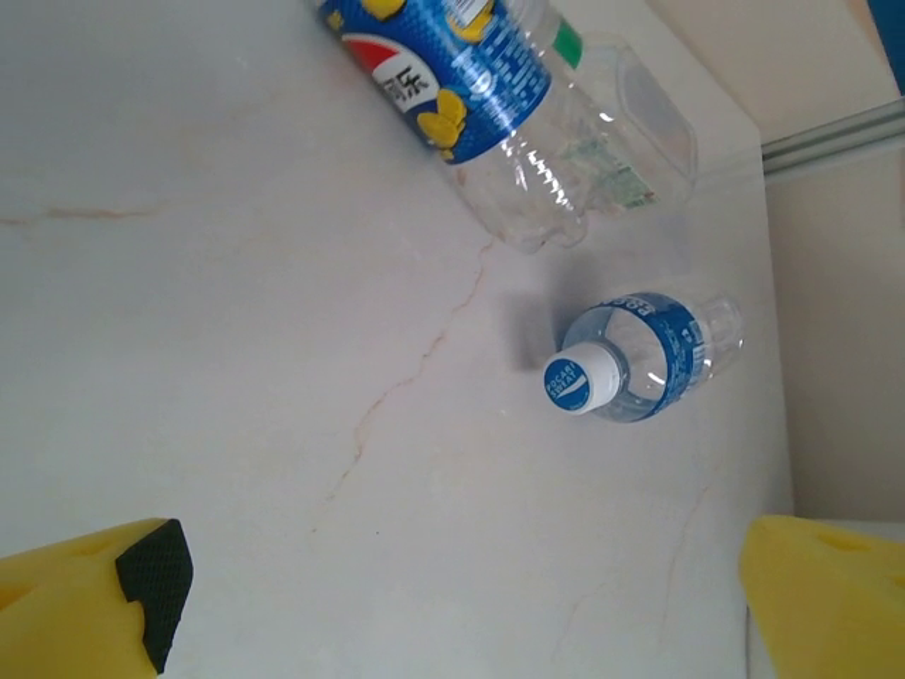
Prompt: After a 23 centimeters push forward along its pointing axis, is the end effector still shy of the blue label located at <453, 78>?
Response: no

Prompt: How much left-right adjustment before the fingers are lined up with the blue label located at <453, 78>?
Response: 0.3 centimeters to the left

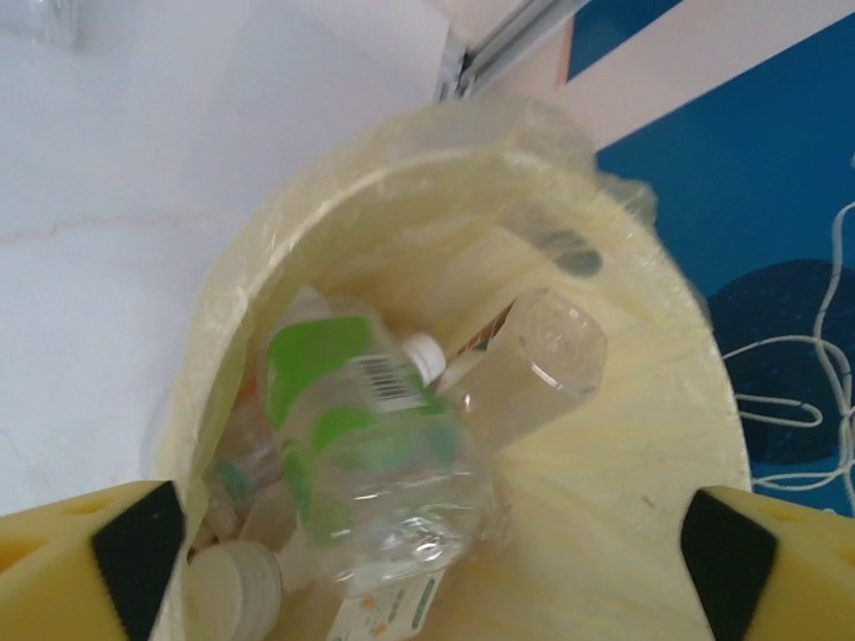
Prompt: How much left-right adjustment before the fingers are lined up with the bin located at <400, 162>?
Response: 1.1 centimeters to the left

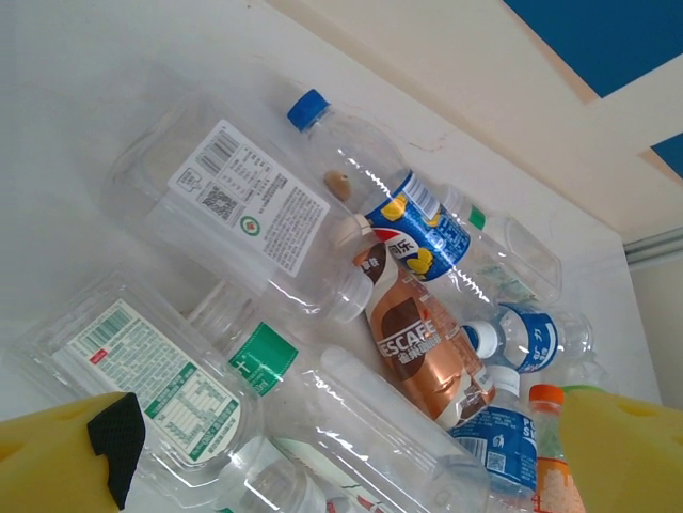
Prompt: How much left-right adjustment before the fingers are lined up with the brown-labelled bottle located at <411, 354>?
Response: 4.4 centimeters to the right

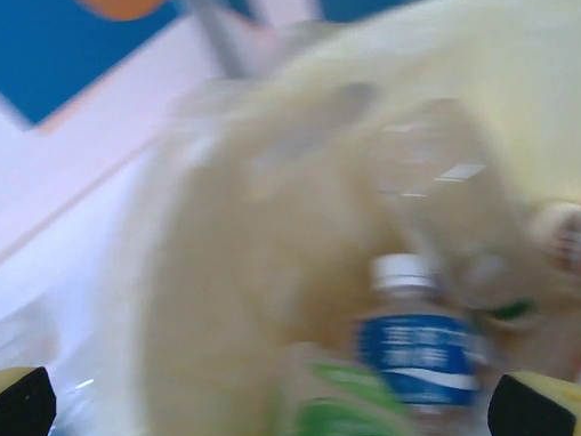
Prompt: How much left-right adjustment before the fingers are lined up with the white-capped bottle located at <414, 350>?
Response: 7.8 centimeters to the right

